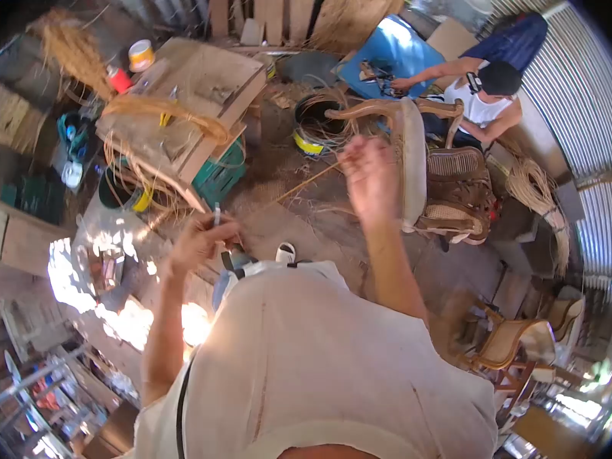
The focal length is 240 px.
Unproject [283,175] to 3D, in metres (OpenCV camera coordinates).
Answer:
(-0.137, -0.341, 1.441)

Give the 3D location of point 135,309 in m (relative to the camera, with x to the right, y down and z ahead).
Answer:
(-1.196, 0.539, 1.262)

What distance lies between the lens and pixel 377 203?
342mm

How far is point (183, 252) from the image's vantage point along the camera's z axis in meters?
0.332

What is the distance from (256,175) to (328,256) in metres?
0.685

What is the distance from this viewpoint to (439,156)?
1237 millimetres

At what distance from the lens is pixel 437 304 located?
1545 millimetres

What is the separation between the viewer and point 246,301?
30.8cm

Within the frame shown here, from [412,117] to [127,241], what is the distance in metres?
1.808

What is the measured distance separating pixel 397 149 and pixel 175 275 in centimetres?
89.7

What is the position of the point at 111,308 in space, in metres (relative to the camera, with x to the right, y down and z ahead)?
(-1.481, 0.572, 1.255)

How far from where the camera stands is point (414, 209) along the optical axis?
836mm

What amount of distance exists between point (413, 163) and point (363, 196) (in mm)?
632

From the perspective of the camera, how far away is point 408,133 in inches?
33.65

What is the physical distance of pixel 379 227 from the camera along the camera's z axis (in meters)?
0.352

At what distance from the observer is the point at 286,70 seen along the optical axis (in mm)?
1506
